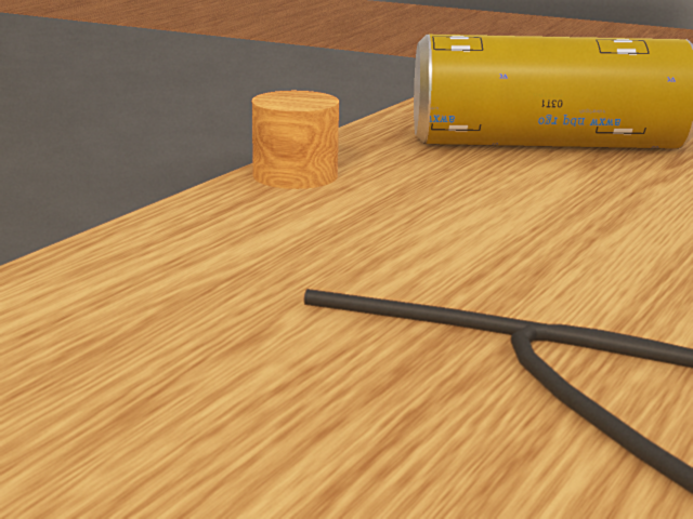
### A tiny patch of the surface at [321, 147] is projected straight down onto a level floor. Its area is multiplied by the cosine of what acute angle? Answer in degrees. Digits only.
90

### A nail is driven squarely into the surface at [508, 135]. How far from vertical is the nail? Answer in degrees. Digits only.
48

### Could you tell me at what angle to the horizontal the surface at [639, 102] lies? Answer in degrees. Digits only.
86

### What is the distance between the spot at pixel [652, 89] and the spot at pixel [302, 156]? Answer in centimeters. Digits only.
17

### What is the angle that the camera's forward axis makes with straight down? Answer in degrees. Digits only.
68

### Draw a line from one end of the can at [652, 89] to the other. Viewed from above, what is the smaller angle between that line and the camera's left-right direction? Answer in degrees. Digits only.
0

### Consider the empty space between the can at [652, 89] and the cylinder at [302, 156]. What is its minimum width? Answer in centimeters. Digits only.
5

